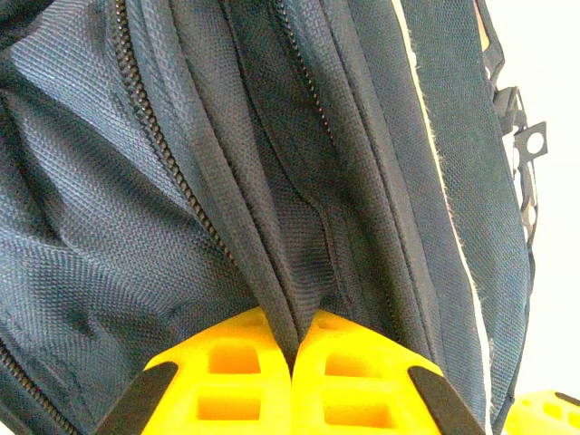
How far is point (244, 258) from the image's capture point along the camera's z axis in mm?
70

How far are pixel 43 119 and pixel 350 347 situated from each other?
81mm

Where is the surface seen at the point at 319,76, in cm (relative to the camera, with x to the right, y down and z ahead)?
(0.7, -3.0, 7.6)

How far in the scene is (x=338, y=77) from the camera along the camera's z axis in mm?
75

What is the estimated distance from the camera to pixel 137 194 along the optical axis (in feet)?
0.259

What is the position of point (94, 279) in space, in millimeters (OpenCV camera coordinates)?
(-45, 15, 82)

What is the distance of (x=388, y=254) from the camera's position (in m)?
0.087

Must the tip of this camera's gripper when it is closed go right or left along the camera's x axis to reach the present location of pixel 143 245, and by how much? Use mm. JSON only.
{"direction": "left", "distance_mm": 34}

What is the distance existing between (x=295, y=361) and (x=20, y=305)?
0.065 meters

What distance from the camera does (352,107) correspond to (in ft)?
0.254

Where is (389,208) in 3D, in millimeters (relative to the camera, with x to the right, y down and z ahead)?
(24, -2, 85)

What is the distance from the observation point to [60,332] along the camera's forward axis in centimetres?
8.5

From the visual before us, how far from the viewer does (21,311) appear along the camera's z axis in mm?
81

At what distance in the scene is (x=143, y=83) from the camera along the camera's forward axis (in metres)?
0.066

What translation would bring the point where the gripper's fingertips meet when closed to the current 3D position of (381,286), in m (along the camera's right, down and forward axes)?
(0.024, -0.011, -0.001)

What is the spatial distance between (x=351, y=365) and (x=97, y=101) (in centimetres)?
7.4

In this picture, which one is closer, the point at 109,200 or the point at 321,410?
the point at 321,410

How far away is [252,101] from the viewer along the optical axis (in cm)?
8.2

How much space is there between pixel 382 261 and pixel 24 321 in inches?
3.42

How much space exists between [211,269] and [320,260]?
2.7cm

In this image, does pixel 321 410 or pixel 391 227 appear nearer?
pixel 321 410

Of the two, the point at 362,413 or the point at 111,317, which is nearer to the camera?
the point at 362,413

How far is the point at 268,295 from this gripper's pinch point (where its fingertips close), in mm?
27
